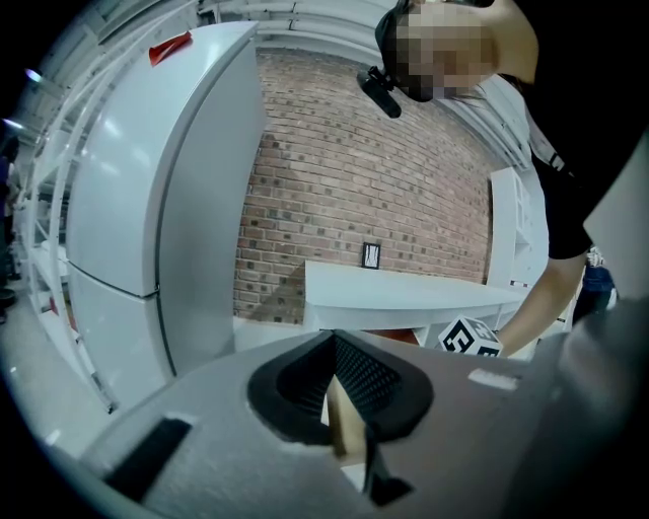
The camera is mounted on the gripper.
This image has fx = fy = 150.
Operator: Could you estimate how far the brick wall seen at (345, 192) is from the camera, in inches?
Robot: 33.6
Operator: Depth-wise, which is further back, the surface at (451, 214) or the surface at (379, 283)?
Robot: surface at (451, 214)
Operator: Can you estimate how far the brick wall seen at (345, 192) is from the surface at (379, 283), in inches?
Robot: 23.1
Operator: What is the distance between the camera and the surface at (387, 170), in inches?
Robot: 35.3
